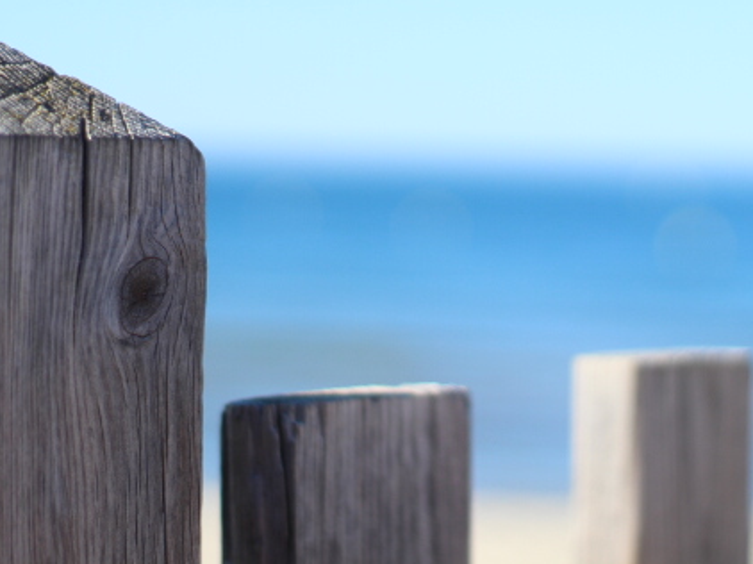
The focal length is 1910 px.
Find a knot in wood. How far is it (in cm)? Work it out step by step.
Position in the image: (143, 298)
Opposite edges: (134, 336), (152, 257)
Span in the image = √((152 - 134)² + (336 - 257)²) = 81 px
True span ≈ 3.1 cm
Distance from the camera = focal length × true span / span in the image = 1910 × 3.1 / 81 = 73.1 cm
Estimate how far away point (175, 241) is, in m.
0.74
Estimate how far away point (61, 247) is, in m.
0.71
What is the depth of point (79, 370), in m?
0.72
